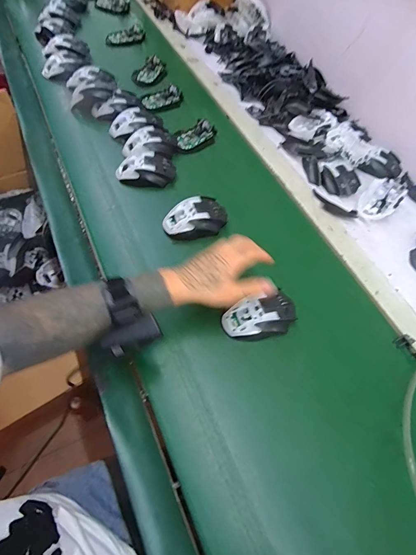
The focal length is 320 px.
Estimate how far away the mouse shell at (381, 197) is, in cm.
65.9
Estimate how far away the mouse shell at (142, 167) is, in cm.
65.1
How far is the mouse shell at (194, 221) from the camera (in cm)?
59.1
